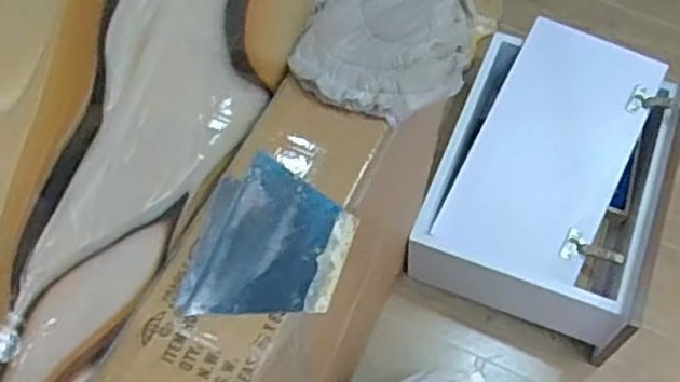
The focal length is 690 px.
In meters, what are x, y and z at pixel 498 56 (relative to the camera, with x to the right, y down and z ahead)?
(0.351, -0.298, 1.494)

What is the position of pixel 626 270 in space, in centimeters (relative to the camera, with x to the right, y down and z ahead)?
(52.2, 14.5, 121.3)

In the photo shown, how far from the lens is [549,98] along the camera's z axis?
1411mm

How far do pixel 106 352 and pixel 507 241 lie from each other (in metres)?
0.951

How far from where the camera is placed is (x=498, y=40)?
1513mm

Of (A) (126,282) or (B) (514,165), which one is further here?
(B) (514,165)

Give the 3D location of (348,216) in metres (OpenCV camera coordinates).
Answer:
(0.007, 0.020, 0.546)

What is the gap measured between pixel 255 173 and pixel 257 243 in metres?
0.061

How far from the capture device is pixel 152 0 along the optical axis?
0.376 m

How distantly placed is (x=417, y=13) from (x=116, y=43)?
0.333 meters

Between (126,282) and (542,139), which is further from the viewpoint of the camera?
(542,139)

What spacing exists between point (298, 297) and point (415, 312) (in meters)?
0.918

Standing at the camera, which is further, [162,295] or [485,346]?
[485,346]

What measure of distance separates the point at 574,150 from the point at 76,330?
1.152 meters

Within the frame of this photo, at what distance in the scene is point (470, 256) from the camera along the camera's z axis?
4.203ft

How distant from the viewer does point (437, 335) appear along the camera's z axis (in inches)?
55.08

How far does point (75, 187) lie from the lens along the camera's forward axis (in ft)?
1.246

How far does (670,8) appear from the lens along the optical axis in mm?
1763

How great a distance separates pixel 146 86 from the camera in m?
0.406

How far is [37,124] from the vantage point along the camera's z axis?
32.8 cm

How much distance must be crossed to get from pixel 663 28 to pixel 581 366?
967mm
